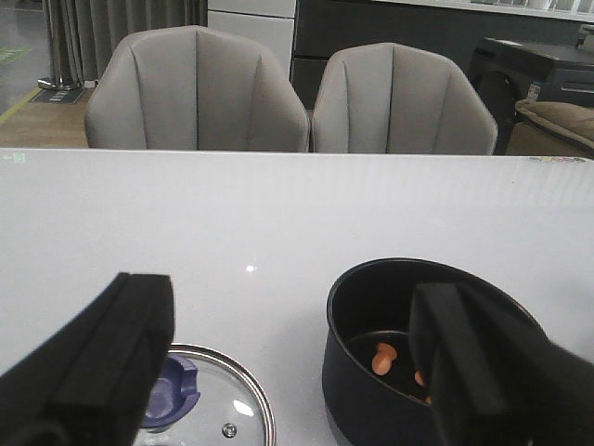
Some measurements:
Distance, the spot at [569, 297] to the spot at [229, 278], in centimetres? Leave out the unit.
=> 40
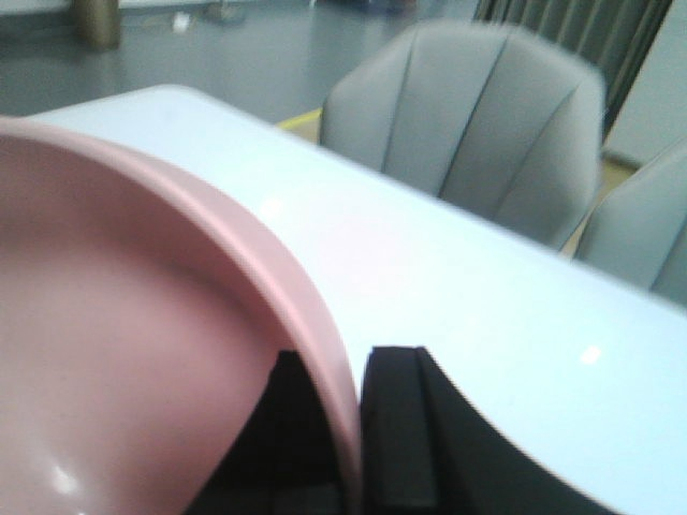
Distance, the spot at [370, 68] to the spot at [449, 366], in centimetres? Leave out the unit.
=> 63
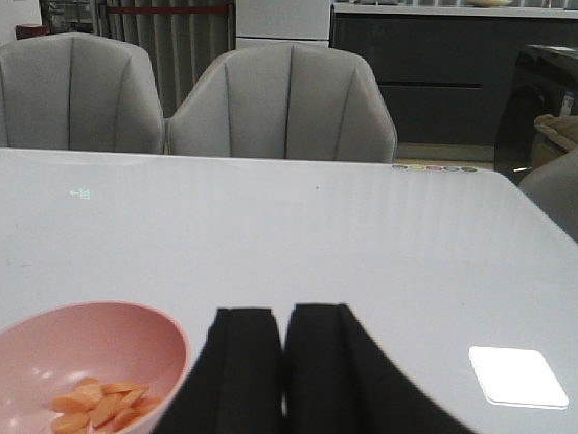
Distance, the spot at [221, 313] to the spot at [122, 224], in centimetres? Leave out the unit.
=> 54
